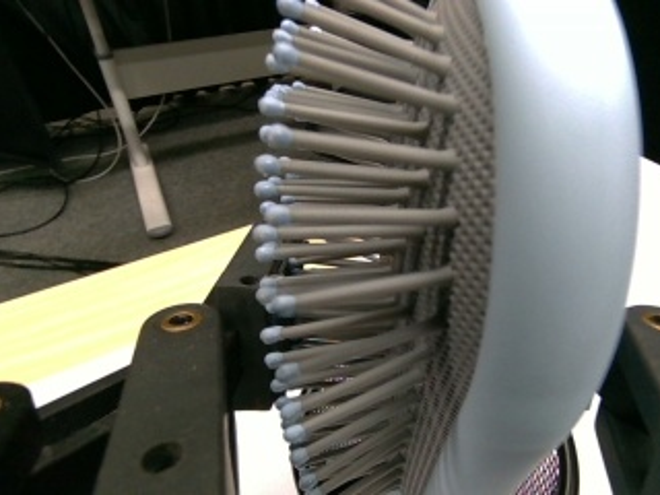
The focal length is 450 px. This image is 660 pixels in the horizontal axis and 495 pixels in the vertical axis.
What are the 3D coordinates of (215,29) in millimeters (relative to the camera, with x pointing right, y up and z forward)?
(-408, 783, 1646)

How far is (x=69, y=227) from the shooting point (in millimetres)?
1356

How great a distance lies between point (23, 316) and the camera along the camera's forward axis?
330mm

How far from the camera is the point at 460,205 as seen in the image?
0.204 feet

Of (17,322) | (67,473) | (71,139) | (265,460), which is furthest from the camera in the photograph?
(71,139)

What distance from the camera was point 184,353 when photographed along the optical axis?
0.231 feet

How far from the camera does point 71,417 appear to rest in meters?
0.072

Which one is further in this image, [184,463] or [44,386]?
[44,386]

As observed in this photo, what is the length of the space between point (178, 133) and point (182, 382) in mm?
1838

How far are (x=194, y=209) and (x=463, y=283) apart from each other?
142.0cm

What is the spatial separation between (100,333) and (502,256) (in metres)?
0.320

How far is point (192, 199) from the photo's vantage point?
4.764ft

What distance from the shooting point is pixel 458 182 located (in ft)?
0.205

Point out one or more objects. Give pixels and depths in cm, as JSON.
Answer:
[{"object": "hairbrush", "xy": [539, 238], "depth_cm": 4.9}]

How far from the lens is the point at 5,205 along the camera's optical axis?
4.721 ft

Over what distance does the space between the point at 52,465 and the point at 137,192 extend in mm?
1536

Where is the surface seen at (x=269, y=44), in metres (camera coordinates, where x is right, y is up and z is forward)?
(-0.199, 0.675, 1.506)
